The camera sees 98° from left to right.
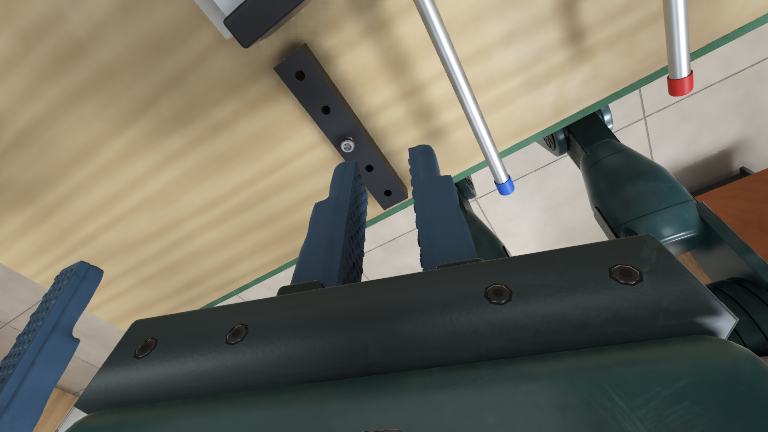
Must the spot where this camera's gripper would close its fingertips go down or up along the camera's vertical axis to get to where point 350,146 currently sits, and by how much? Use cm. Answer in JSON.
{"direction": "up", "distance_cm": 2.6}

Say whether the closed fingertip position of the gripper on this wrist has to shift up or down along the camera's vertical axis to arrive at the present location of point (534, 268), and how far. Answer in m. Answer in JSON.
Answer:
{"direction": "down", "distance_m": 0.029}

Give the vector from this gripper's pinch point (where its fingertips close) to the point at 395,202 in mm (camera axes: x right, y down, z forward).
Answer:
(7, 9, 106)

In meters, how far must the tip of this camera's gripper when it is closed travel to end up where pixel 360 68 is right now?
0.10

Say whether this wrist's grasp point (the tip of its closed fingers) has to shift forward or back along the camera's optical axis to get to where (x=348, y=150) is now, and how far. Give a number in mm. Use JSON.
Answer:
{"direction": "forward", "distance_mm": 70}

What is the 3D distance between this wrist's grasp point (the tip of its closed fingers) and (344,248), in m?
0.06

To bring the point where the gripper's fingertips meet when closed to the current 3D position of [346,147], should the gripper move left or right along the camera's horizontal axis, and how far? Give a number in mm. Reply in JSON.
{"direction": "left", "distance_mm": 26}

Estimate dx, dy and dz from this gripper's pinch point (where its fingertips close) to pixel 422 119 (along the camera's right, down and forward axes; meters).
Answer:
(0.026, -0.048, 0.082)

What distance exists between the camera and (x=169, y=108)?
0.23 m

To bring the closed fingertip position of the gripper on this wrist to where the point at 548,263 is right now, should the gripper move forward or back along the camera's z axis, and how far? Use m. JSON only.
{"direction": "back", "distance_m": 0.090}

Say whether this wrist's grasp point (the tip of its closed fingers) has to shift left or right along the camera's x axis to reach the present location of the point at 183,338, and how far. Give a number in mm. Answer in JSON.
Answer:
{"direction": "left", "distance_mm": 42}

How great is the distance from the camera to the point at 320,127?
0.728 feet

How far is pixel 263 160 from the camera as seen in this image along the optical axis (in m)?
0.25

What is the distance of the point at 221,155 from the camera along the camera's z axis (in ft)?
0.82

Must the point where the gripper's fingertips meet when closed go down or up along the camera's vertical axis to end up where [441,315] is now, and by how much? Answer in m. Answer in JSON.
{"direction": "down", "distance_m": 0.037}

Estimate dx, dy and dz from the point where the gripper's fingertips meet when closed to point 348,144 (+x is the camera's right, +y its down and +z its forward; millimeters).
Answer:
(-25, -28, 70)

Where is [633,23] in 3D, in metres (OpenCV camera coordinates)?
(0.148, -0.115, 0.199)
